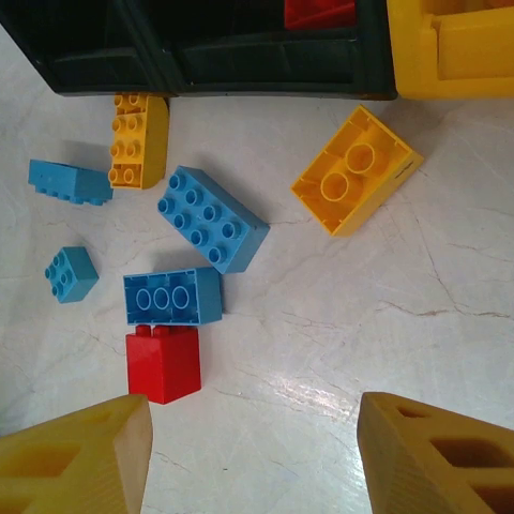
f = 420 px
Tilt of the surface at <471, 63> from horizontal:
41°
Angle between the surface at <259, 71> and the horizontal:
48°
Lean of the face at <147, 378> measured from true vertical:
90°
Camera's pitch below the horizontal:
56°
